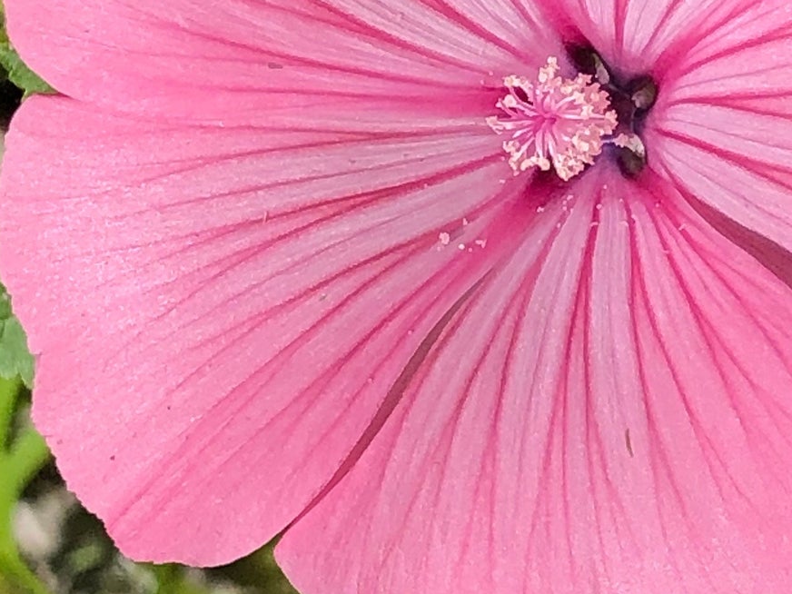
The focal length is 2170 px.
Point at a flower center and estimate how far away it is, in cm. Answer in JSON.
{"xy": [574, 116], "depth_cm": 16.7}
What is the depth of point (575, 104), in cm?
16.7
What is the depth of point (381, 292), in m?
0.163
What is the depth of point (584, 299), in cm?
16.3
